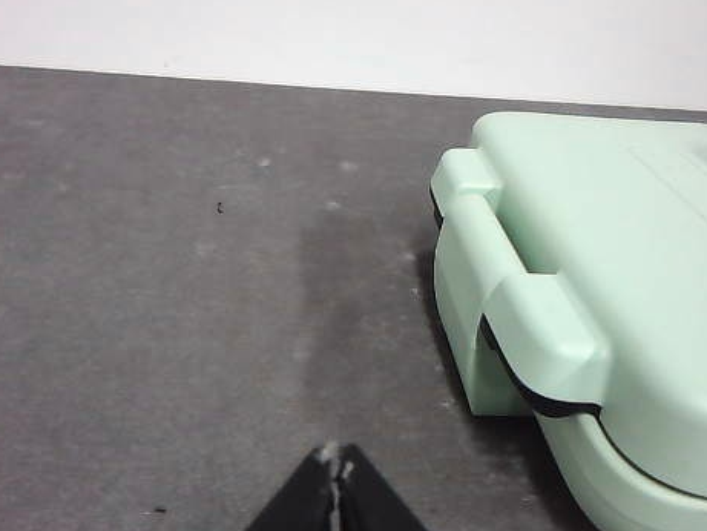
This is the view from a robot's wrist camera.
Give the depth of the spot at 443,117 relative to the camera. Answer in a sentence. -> The distance between the lens and the spot at 443,117 is 65.5cm.
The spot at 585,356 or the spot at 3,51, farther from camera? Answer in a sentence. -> Comparing the spot at 585,356 with the spot at 3,51, the object at greater depth is the spot at 3,51.
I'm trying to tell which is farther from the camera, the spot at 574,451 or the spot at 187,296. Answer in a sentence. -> Of the spot at 574,451 and the spot at 187,296, the one with the larger depth is the spot at 187,296.
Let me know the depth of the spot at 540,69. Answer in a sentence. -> The range from the camera to the spot at 540,69 is 71.3cm.
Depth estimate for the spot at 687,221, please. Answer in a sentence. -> In this image, the depth of the spot at 687,221 is roughly 28.4cm.
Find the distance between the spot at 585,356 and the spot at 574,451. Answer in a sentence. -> The distance of the spot at 585,356 from the spot at 574,451 is about 3.6cm.
